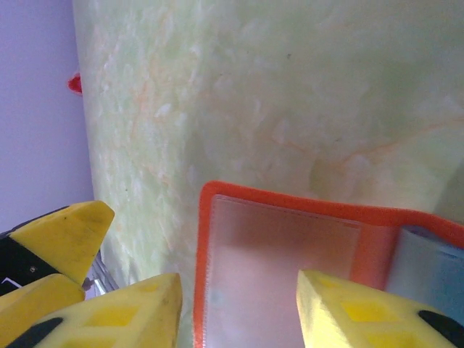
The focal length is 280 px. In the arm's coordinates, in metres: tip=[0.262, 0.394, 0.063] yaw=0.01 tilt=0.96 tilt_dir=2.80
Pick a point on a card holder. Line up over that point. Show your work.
Card holder: at (290, 246)
Where the gripper would land: (285, 265)
Error right in the image ≈ -0.001 m
Error up in the image ≈ 0.006 m
Image right, in the arm's axes = (cos(yaw), sin(yaw)) = (cos(0.01), sin(0.01)) = (1.000, 0.010)
Image up, in the arm's axes = (-sin(yaw), cos(yaw)) = (-0.010, 1.000)
Move = error right × image right + error up × image up = -0.001 × (1.000, 0.010) + 0.006 × (-0.010, 1.000) = (-0.001, 0.006) m
Goal = tip + move = (0.262, 0.394) + (-0.001, 0.006) = (0.261, 0.400) m
Distance to move = √((-0.001)² + 0.006²) = 0.006 m
Lined up to begin with (within 0.02 m)? 0.006 < 0.02, so yes
